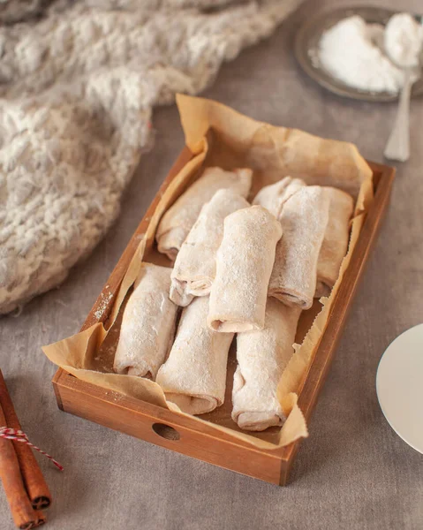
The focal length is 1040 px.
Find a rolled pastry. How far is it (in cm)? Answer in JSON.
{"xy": [262, 368], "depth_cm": 71.6}
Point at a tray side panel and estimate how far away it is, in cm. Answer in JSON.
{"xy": [169, 434], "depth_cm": 72.0}
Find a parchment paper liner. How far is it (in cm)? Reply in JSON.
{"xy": [268, 169], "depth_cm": 89.2}
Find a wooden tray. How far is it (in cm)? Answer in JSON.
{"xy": [185, 426], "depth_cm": 68.5}
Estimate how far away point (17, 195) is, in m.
0.838
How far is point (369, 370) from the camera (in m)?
0.782
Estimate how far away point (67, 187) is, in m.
0.862
